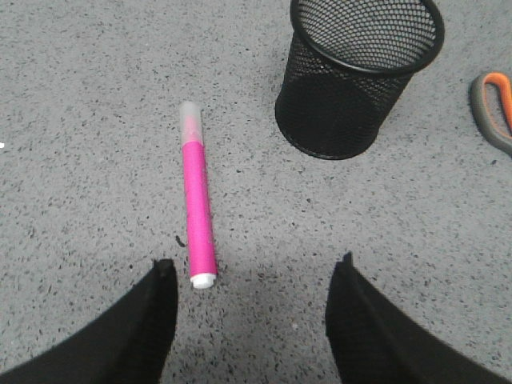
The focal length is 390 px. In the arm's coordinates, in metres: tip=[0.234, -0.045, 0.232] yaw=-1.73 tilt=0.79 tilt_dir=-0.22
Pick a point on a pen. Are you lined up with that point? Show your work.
Pen: pixel (197, 206)
Where the gripper would land, going straight down: (234, 322)
Error right in the picture ≈ -0.027 m
Error up in the picture ≈ 0.068 m
Picture right, in the arm's axes = (cos(yaw), sin(yaw)) = (cos(-1.73), sin(-1.73)) = (-0.159, -0.987)
Picture up, in the arm's axes = (-sin(yaw), cos(yaw)) = (0.987, -0.159)
Move = error right × picture right + error up × picture up = -0.027 × (-0.159, -0.987) + 0.068 × (0.987, -0.159) = (0.071, 0.016) m
Goal = tip + move = (0.234, -0.045) + (0.071, 0.016) = (0.305, -0.029) m
Distance to move = √(0.071² + 0.016²) = 0.073 m
Lined up (within 0.02 m)? 0.073 ≥ 0.02, so no
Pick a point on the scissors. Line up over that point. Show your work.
Scissors: pixel (494, 103)
Where the gripper would land, going straight down: (234, 322)
Error right in the picture ≈ 0.204 m
Error up in the picture ≈ 0.174 m
Picture right, in the arm's axes = (cos(yaw), sin(yaw)) = (cos(-1.73), sin(-1.73)) = (-0.159, -0.987)
Picture up, in the arm's axes = (-sin(yaw), cos(yaw)) = (0.987, -0.159)
Move = error right × picture right + error up × picture up = 0.204 × (-0.159, -0.987) + 0.174 × (0.987, -0.159) = (0.139, -0.229) m
Goal = tip + move = (0.234, -0.045) + (0.139, -0.229) = (0.373, -0.274) m
Distance to move = √(0.139² + (-0.229)²) = 0.268 m
Lined up to begin with (within 0.02 m)? 0.268 ≥ 0.02, so no
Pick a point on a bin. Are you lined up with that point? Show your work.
Bin: pixel (357, 71)
Where the gripper would land, going straight down: (234, 322)
Error right in the picture ≈ 0.055 m
Error up in the picture ≈ 0.118 m
Picture right, in the arm's axes = (cos(yaw), sin(yaw)) = (cos(-1.73), sin(-1.73)) = (-0.159, -0.987)
Picture up, in the arm's axes = (-sin(yaw), cos(yaw)) = (0.987, -0.159)
Move = error right × picture right + error up × picture up = 0.055 × (-0.159, -0.987) + 0.118 × (0.987, -0.159) = (0.108, -0.073) m
Goal = tip + move = (0.234, -0.045) + (0.108, -0.073) = (0.342, -0.118) m
Distance to move = √(0.108² + (-0.073)²) = 0.130 m
Lined up (within 0.02 m)? 0.130 ≥ 0.02, so no
